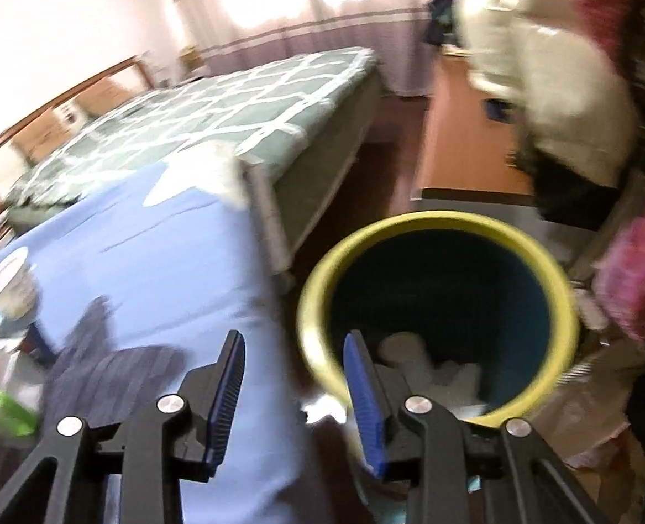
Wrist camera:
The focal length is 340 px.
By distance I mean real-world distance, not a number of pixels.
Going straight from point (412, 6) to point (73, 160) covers 264.1 centimetres.
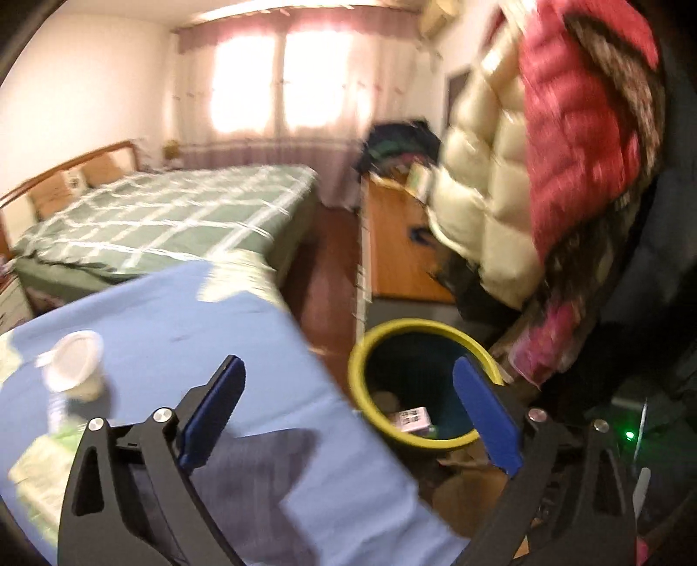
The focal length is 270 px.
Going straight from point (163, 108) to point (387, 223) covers 329.2 centimetres.
